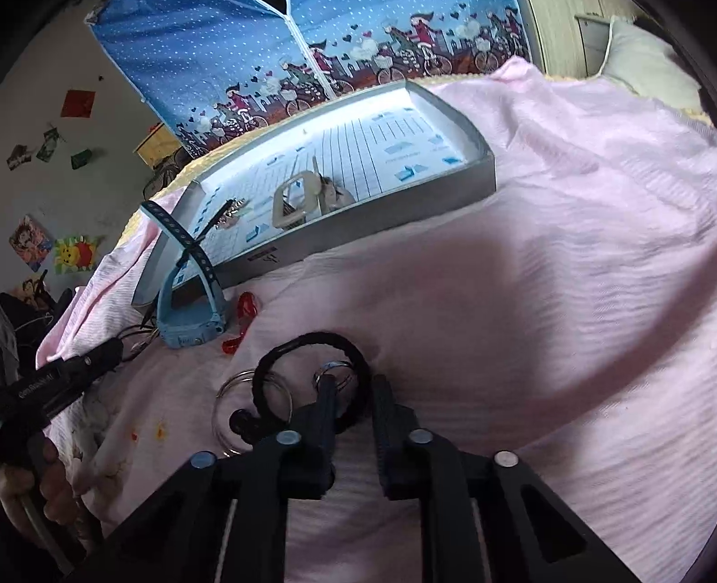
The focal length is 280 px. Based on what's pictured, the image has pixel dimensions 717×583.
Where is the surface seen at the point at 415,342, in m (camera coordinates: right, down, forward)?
(0.025, 0.022, 0.121)

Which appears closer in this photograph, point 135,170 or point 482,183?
point 482,183

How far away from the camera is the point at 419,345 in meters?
0.119

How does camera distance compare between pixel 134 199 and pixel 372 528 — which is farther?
pixel 134 199

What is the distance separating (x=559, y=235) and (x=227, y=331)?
0.213 m

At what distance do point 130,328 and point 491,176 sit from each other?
359mm

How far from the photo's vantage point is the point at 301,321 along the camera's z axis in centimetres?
14.2

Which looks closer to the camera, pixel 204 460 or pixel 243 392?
pixel 204 460

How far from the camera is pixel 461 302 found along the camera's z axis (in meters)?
0.124

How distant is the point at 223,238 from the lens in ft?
0.874

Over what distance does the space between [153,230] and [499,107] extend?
0.489 meters

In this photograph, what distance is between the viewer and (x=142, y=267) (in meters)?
0.304

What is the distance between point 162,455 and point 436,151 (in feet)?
0.971

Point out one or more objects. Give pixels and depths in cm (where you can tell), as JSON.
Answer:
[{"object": "pillow", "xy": [649, 54]}, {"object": "wire hoop", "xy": [229, 396]}, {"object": "black hair tie", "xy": [311, 341]}, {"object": "small ring", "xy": [339, 371]}, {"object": "tray", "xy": [380, 213], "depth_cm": 16.6}]

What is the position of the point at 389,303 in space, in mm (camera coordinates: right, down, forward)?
(15, 6, 137)

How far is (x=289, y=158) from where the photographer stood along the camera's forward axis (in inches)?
12.43

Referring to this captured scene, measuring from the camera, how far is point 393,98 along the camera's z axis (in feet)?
0.978

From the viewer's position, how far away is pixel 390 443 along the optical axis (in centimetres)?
7.3
